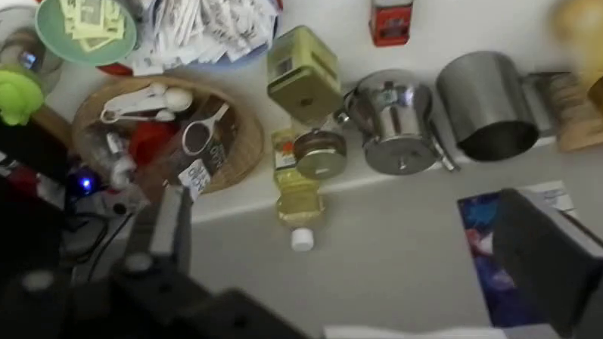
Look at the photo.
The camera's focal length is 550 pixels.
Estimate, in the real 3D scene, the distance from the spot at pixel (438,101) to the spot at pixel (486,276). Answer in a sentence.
Measured in 3D, the distance from the spot at pixel (438,101) to the spot at pixel (486,276) is 25.4 cm.

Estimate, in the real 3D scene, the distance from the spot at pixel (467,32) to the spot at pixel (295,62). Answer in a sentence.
Measured in 3D, the distance from the spot at pixel (467,32) to the spot at pixel (295,62) is 23.5 cm.

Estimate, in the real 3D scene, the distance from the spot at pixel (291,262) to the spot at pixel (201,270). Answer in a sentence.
Measured in 3D, the distance from the spot at pixel (291,262) to the spot at pixel (201,270) is 15.8 cm.

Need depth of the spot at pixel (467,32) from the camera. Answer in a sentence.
The picture puts the spot at pixel (467,32) at a depth of 75.1 cm.

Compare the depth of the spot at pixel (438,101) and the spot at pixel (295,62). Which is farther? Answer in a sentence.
Ranking the spot at pixel (438,101) and the spot at pixel (295,62) by depth, the farther comes out as the spot at pixel (438,101).

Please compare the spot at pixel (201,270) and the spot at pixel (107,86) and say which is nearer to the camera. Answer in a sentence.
Comparing how far the spot at pixel (201,270) and the spot at pixel (107,86) are from the camera, the nearer is the spot at pixel (107,86).

